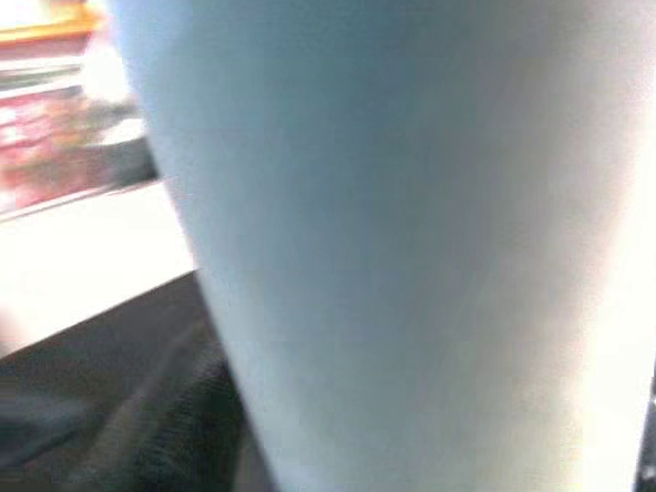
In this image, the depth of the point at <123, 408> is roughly 6.5 centimetres.
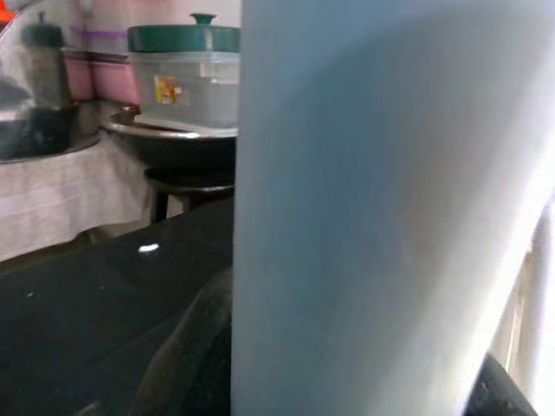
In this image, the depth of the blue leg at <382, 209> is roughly 5.4 centimetres.
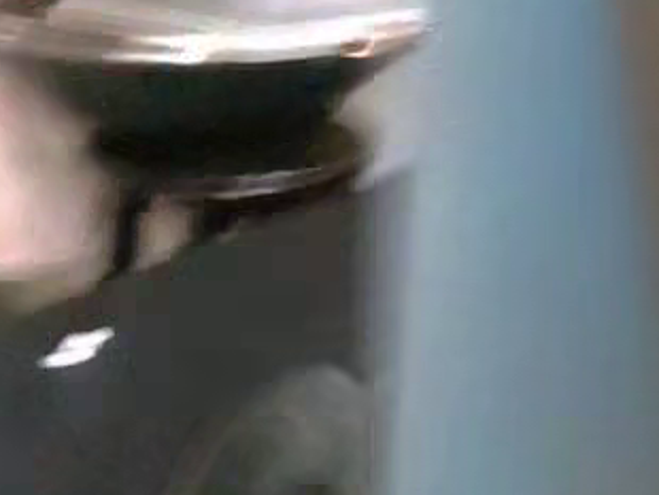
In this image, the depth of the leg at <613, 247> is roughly 7.9 centimetres.
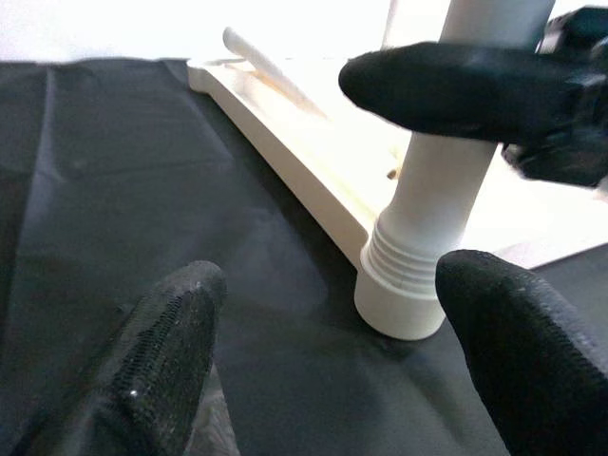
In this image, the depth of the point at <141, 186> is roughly 30.4 centimetres.
